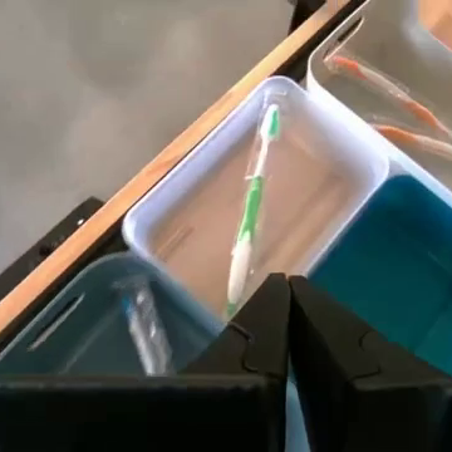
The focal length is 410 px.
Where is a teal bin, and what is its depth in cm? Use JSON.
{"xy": [413, 268], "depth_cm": 37.1}
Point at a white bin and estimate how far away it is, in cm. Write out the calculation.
Position in the image: (327, 162)
Endpoints: (204, 140), (317, 257)
Span in pixels = sqrt((317 - 204)^2 + (257 - 140)^2) = 163 px
Actual span: about 14.2 cm
Distance = focal length * actual span / span in pixels = 410 * 14.2 / 163 = 35.7 cm
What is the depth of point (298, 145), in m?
0.384
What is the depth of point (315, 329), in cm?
7.6
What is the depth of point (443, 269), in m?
0.372
